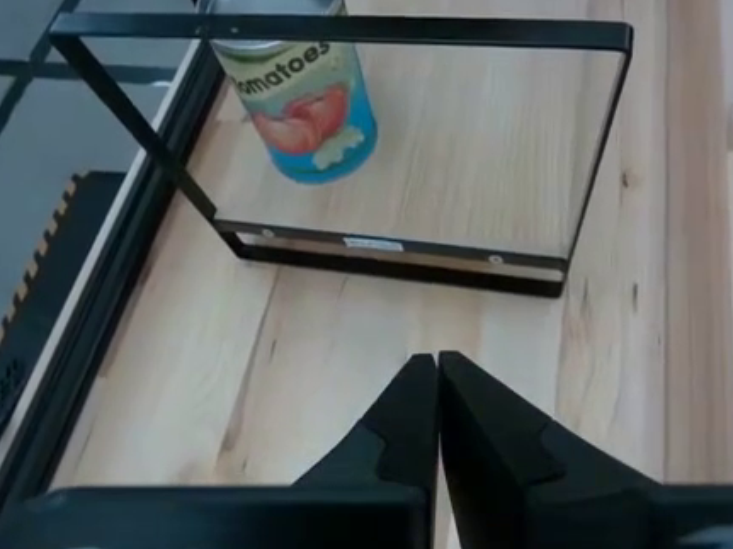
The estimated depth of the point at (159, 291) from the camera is 36.8 cm.
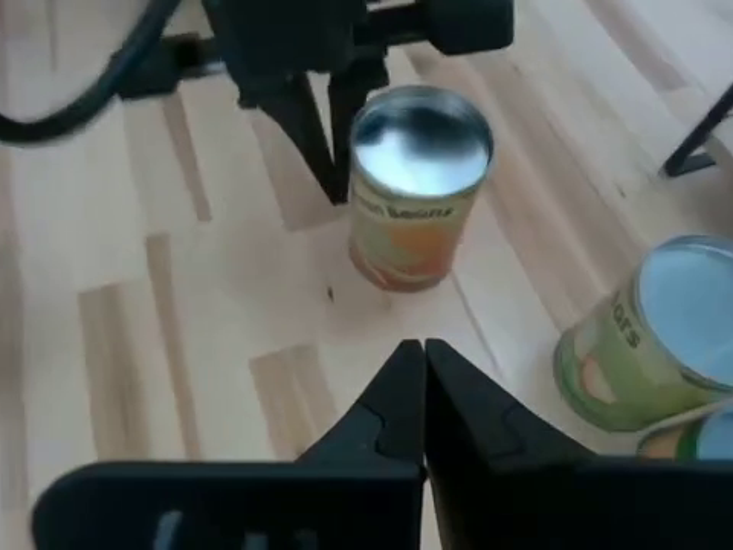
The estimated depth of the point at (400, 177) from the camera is 22.8 cm.
